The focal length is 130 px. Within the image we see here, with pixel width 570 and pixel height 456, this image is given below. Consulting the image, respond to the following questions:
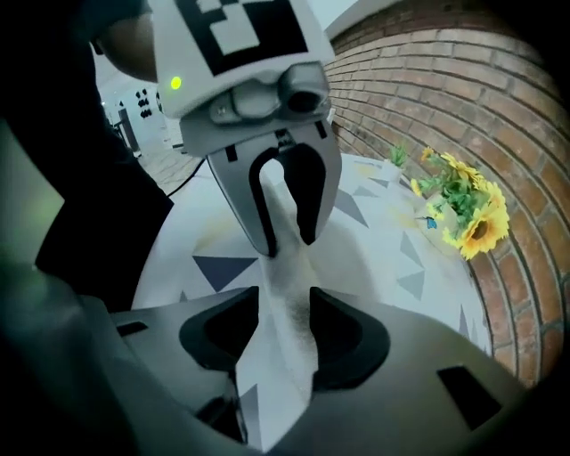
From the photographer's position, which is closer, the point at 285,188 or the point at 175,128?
the point at 285,188

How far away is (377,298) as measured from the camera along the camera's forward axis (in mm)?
131

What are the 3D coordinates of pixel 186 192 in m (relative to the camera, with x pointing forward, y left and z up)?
(0.220, 0.191, 0.061)

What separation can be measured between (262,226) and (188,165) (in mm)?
2450

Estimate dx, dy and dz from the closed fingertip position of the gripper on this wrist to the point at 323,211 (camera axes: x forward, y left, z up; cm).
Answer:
(1.5, -4.1, 6.5)

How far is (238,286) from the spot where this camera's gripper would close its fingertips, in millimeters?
52

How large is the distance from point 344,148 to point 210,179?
0.779 meters

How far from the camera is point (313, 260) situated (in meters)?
0.159

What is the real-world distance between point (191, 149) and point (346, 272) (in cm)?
18.7

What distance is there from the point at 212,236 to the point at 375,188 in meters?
0.350

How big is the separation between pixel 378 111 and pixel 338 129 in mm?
375

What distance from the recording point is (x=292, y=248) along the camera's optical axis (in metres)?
0.131

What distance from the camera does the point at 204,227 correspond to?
0.175 m

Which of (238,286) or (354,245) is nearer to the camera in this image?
(238,286)

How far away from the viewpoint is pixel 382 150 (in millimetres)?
431

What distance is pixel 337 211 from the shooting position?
0.717 feet

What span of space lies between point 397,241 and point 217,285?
0.886 ft

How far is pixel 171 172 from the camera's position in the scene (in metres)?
1.640

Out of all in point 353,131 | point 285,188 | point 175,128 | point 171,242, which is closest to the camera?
point 171,242

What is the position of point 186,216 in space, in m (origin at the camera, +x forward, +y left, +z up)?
(0.184, 0.157, 0.012)

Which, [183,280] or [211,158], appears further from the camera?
[183,280]

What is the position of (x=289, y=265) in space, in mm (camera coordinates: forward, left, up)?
(121, -3, -38)

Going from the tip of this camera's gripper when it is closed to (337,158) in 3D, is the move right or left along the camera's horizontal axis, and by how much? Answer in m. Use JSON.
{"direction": "right", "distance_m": 0.052}

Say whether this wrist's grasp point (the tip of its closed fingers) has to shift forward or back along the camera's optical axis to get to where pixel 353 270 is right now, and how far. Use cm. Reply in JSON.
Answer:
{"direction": "forward", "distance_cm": 4.7}

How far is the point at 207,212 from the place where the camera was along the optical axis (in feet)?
0.633

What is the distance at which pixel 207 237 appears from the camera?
0.166 m

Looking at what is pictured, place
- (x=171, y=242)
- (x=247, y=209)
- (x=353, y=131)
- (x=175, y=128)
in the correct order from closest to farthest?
1. (x=247, y=209)
2. (x=171, y=242)
3. (x=353, y=131)
4. (x=175, y=128)
